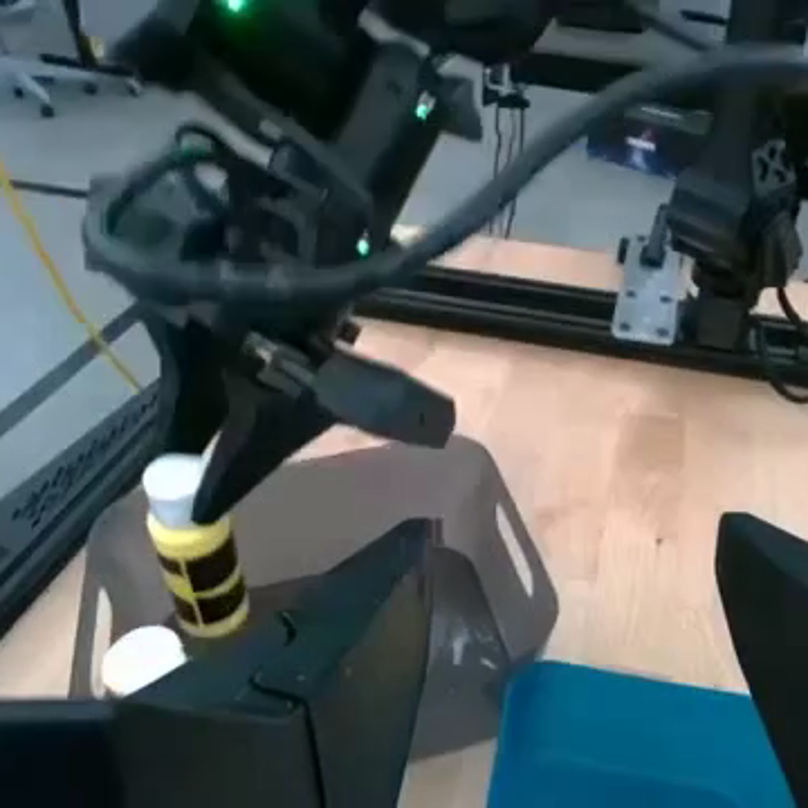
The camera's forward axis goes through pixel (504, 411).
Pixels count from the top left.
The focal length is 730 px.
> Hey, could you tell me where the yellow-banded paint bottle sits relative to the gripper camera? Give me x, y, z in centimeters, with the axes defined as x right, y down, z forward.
(-13.5, 6.0, 31.7)
